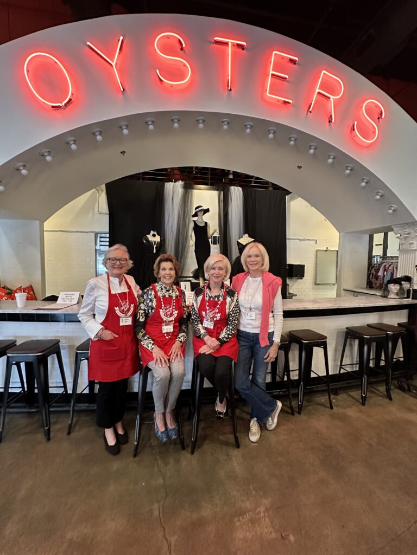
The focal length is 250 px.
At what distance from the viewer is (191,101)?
7.25ft

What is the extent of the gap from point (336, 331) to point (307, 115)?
2.23m

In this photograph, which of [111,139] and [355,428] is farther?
[111,139]

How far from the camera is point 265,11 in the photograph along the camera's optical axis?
7.99 ft

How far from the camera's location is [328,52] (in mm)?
2662

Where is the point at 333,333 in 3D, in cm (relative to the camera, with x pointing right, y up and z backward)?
(136, -62, -277)

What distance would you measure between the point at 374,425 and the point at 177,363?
1.78 metres

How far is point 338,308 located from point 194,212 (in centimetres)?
279

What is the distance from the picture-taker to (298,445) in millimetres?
1884

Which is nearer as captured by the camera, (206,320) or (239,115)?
(206,320)

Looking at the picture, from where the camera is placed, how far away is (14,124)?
2076 millimetres

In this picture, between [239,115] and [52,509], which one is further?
[239,115]

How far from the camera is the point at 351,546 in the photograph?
1233 mm

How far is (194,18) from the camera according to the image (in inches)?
84.4

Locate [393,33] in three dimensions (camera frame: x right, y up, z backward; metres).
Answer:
(2.00, 2.64, -2.73)

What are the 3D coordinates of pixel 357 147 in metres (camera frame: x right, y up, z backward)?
(1.57, 1.37, -2.66)

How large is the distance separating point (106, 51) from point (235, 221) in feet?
10.9

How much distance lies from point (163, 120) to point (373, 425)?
3.27m

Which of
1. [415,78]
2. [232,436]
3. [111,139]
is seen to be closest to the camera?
[232,436]

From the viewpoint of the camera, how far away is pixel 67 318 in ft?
7.23

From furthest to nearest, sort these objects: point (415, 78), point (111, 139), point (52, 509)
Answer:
point (415, 78)
point (111, 139)
point (52, 509)

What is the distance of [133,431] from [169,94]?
2.84m

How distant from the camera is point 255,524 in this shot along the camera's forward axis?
1.32 metres
